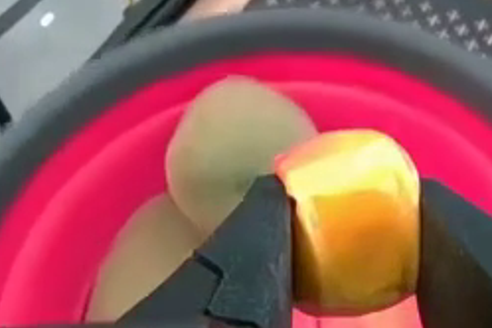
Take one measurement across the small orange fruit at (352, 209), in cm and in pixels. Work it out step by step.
Real size ≈ 2.8 cm
Endpoints: (341, 132), (368, 313)
Size in pixels = √((368 − 341)² + (313 − 132)²) = 183 px
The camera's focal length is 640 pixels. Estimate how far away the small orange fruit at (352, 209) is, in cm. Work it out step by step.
Depth = focal length × real size / size in pixels = 640 × 2.8 / 183 = 9.8 cm
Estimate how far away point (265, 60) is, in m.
0.242
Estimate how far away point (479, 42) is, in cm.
33.4
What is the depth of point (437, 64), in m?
0.224
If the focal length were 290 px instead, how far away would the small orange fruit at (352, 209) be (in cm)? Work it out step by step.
Depth = focal length × real size / size in pixels = 290 × 2.8 / 183 = 4.4 cm
